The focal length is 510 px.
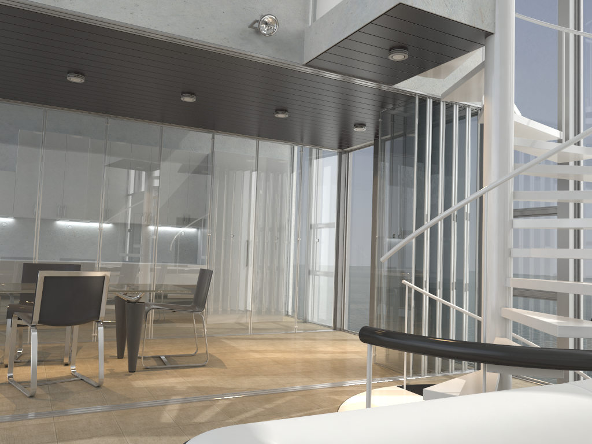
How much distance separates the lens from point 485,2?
355cm

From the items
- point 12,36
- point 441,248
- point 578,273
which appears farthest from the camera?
point 441,248

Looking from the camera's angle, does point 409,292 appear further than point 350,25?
Yes

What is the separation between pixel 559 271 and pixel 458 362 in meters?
1.35

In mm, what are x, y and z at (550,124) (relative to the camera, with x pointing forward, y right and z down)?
(4766, 2367, -906)

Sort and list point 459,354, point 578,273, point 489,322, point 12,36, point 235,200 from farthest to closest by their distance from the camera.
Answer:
point 235,200
point 578,273
point 12,36
point 489,322
point 459,354

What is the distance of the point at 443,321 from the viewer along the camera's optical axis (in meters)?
5.09

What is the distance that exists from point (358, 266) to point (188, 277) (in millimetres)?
2406

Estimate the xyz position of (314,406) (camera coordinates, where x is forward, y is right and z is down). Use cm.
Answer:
(375, 14, 135)

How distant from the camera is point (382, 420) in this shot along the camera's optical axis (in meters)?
1.26

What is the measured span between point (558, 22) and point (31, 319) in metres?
5.13

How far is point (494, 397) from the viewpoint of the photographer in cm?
148

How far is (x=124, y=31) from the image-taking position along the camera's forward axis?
3.73m

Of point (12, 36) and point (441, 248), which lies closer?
point (12, 36)

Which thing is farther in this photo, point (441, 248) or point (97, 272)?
point (441, 248)

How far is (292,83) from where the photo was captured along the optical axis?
478 centimetres

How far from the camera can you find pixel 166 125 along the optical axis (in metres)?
6.50

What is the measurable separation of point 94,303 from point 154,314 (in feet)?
7.81

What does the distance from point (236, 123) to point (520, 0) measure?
3368 millimetres

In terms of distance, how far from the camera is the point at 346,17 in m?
3.74

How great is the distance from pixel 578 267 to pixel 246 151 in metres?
4.29

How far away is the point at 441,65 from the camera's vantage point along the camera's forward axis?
14.2ft

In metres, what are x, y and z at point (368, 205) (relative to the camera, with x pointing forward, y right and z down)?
(7.23, 1.02, -0.23)
